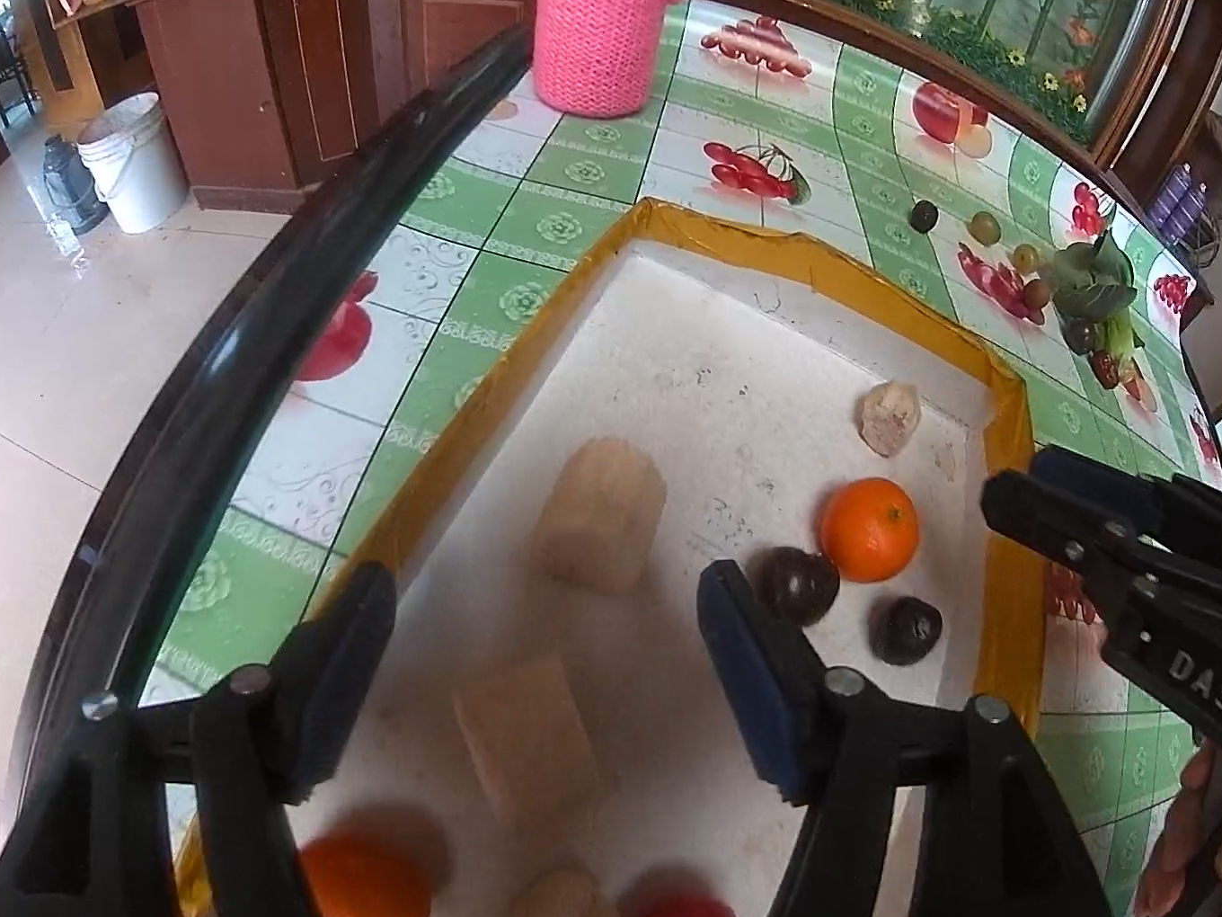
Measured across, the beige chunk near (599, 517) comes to 3.0 cm.
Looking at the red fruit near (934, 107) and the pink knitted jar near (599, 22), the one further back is the red fruit.
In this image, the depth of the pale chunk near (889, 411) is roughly 17.8 cm.
